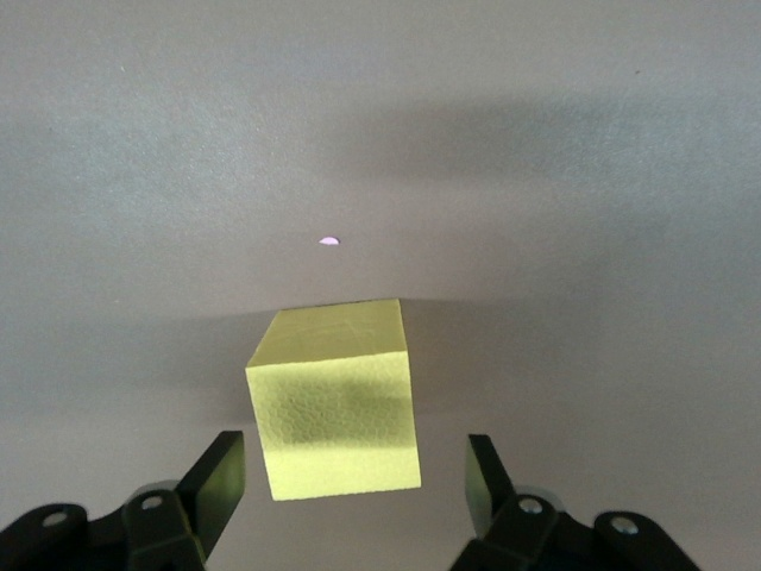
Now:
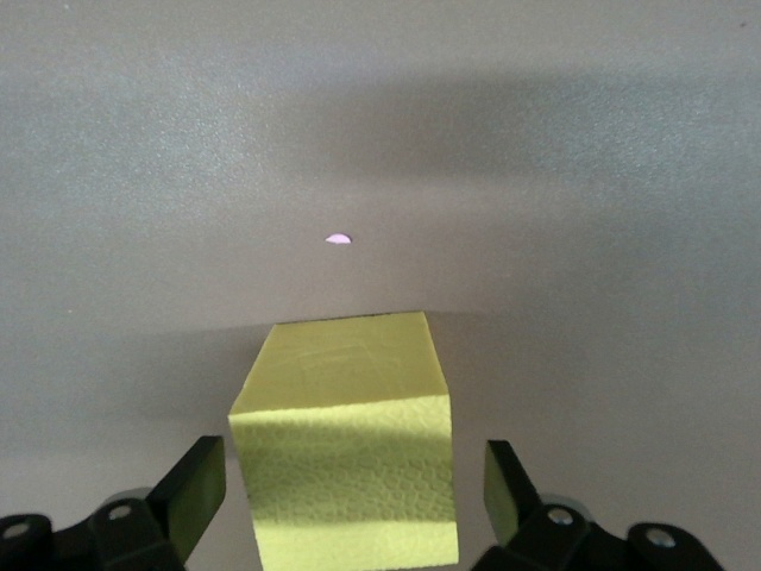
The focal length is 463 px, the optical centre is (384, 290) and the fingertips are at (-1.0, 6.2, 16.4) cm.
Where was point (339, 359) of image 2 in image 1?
[328, 332]
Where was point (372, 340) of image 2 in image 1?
[355, 319]
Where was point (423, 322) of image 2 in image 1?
[397, 306]
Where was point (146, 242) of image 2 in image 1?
[178, 245]
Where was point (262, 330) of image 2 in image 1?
[269, 314]
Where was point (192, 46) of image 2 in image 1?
[214, 95]
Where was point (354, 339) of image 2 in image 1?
[341, 318]
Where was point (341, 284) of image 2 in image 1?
[332, 278]
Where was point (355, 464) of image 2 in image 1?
[339, 405]
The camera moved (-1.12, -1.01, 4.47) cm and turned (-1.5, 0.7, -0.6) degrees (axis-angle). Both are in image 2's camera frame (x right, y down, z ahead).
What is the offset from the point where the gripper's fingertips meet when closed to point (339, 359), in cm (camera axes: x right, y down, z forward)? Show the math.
Match in image 1: (328, 332)
Lens distortion: small
With the camera's turn undone = (328, 332) rotated by (1.5, -0.7, 0.6) degrees = (322, 319)
Shift in y = 319 - 359 = -40 px
Pixels from centre = 319 - 290 = 29 px
Depth = (focal length * move down - pixels from centre * move ahead) / shift = (463 * (-1.01) - 29 * 4.47) / (-40) = (-467.63 - 129.63) / (-40) = -597.26 / (-40) = 14.9 cm
Right of the camera = (x - centre x) * depth / focal length = (339 - 384) * 14.9 / 463 = -1.4 cm
Down from the camera = (y - centre y) * depth / focal length = (359 - 290) * 14.9 / 463 = 2.2 cm
From the fingertips = (right, down, depth) - fingertips = (-1.4, 2.2, 14.9) - (-1.0, 6.2, 16.4) = (-0.4, -4.0, -1.5) cm
Would closing now pinch that exact spot? no
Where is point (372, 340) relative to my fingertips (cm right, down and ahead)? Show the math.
Match in image 1: (355, 319)
Lens distortion: small
With the camera's turn undone = (355, 319) rotated by (1.5, -0.7, 0.6) degrees = (349, 307)
Shift in y = 307 - 340 = -33 px
Pixels from centre = 307 - 290 = 17 px
Depth = (focal length * move down - pixels from centre * move ahead) / shift = (463 * (-1.01) - 17 * 4.47) / (-33) = (-467.63 - 75.99) / (-33) = -543.62 / (-33) = 16.5 cm
Right of the camera = (x - centre x) * depth / focal length = (372 - 384) * 16.5 / 463 = -0.4 cm
Down from the camera = (y - centre y) * depth / focal length = (340 - 290) * 16.5 / 463 = 1.8 cm
From the fingertips = (right, down, depth) - fingertips = (-0.4, 1.8, 16.5) - (-1.0, 6.2, 16.4) = (0.6, -4.4, 0.1) cm
Would closing now pinch that exact spot? no
